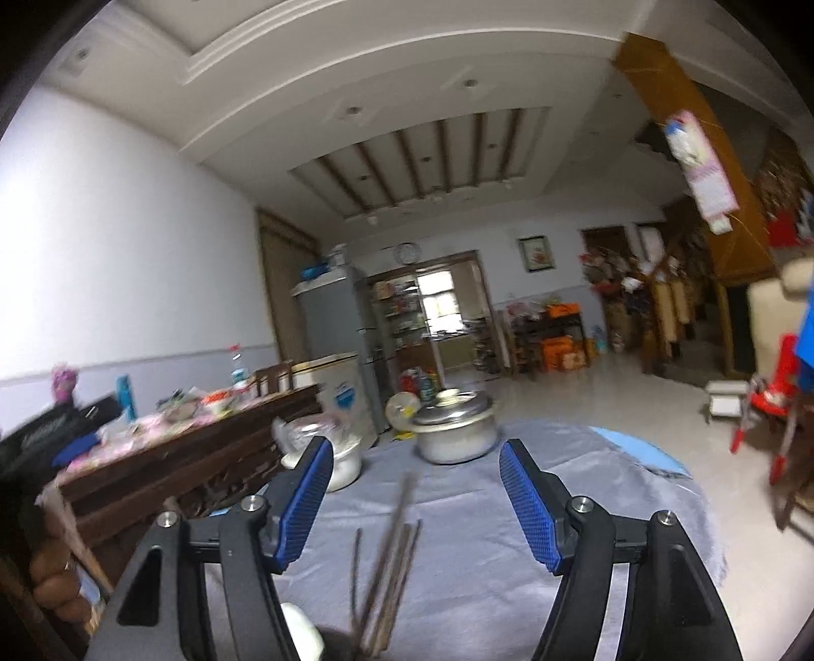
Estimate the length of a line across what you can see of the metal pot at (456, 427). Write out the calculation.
Actual span ≈ 15.7 cm
Opposite edges: (439, 392), (444, 464)
Span in pixels = √((444 − 439)² + (464 − 392)²) = 72 px
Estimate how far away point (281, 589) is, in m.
0.298
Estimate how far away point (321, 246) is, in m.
4.269
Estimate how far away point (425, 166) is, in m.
3.144
